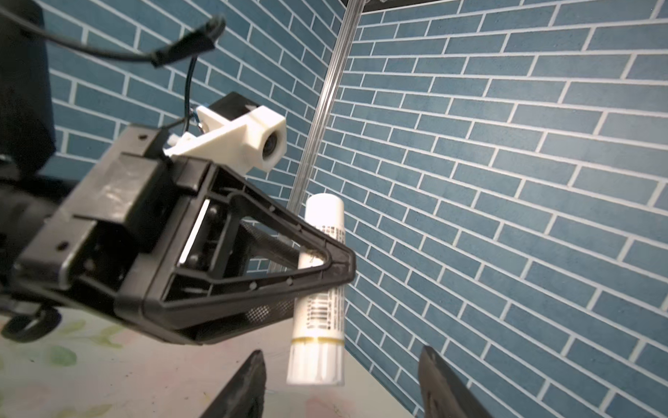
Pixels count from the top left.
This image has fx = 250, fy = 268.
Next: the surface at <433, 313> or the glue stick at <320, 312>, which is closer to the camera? The glue stick at <320, 312>
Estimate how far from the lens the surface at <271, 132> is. 17.1 cm
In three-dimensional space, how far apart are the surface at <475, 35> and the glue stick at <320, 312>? 66.6 cm
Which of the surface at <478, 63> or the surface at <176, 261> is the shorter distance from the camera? The surface at <176, 261>
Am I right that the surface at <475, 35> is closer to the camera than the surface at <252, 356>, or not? No
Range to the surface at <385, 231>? 63.0 cm
